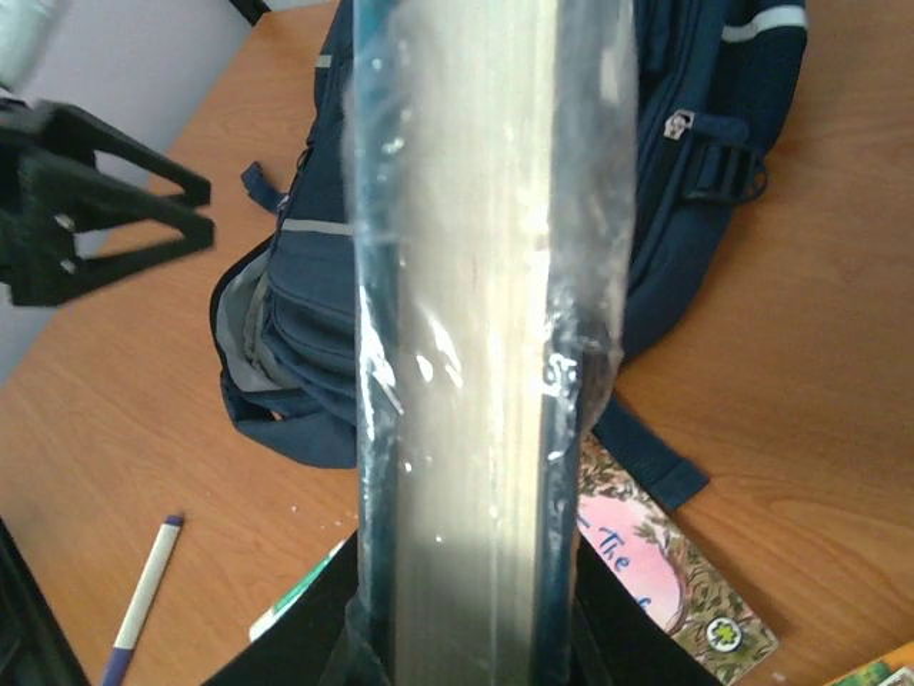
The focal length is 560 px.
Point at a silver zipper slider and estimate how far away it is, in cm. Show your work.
Position in the image: (680, 122)
Endpoints: (665, 137), (690, 111)
Apparent span = √((690 − 665)² + (137 − 111)²) = 36 px
Physical span ≈ 1.8 cm
Depth = focal length × physical span ÷ apparent span = 560 × 1.8 ÷ 36 = 28.0 cm
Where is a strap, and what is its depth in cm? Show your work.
Position in the image: (659, 468)
Endpoints: (630, 472), (660, 438)
Apparent span = √((660 − 630)² + (472 − 438)²) = 45 px
Physical span ≈ 2.3 cm
Depth = focal length × physical span ÷ apparent span = 560 × 2.3 ÷ 45 = 28.6 cm
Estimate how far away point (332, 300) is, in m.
0.342
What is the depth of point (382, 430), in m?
0.063
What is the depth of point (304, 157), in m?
0.448
